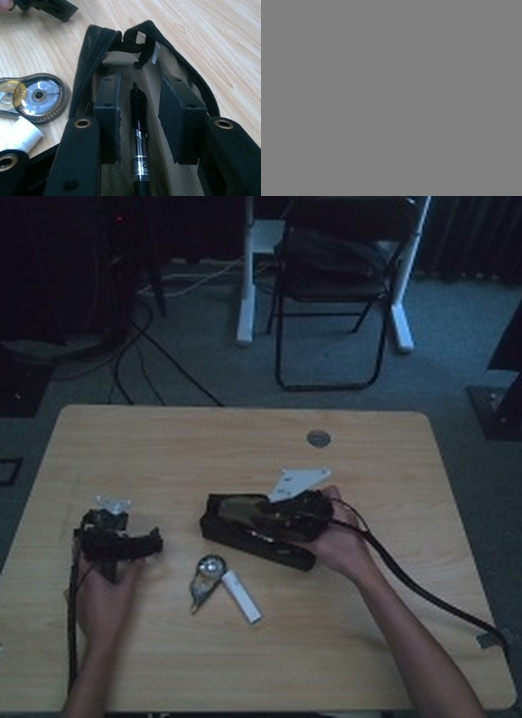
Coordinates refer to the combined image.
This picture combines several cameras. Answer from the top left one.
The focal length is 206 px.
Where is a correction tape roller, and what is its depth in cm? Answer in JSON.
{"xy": [28, 95], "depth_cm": 19.0}
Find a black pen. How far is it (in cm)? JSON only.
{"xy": [138, 143], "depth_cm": 17.9}
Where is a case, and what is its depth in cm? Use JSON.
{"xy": [86, 64], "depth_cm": 14.0}
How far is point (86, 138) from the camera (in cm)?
6.4
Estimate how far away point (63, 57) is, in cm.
23.4
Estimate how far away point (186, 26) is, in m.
0.282
